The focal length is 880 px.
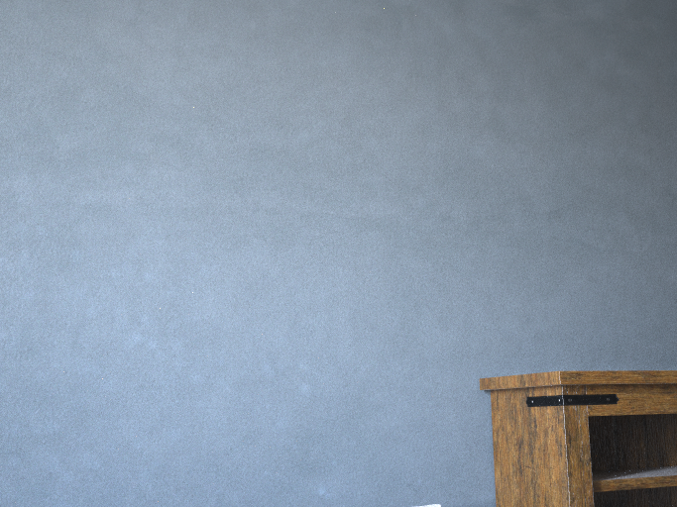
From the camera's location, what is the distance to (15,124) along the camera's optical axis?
2.54 metres

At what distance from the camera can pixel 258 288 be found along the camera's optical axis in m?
2.73

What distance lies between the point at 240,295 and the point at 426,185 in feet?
2.54

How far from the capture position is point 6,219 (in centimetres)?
249

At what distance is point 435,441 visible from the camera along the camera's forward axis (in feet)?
9.39

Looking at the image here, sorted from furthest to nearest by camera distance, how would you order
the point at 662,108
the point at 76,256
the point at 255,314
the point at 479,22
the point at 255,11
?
the point at 662,108
the point at 479,22
the point at 255,11
the point at 255,314
the point at 76,256

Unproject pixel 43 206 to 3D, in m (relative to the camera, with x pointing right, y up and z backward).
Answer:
(-0.84, 0.13, -2.53)

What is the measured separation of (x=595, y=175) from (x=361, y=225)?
102 cm

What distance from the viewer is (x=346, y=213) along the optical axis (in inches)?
114

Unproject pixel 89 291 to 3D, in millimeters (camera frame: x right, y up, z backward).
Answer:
(-707, -109, -2538)

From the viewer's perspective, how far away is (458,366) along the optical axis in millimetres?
2944

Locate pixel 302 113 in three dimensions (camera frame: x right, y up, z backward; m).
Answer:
(-0.12, 0.46, -2.89)

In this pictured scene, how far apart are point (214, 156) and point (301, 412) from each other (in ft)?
2.74

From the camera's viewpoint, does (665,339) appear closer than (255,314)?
No

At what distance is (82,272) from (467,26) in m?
1.64

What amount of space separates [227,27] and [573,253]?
1470 mm

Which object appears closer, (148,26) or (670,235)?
(148,26)

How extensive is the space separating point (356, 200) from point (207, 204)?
500mm

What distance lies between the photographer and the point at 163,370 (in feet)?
8.45

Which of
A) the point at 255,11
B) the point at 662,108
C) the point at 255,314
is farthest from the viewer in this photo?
the point at 662,108

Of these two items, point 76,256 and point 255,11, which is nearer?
point 76,256

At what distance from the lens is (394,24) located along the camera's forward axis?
3091mm

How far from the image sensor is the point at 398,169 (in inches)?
118
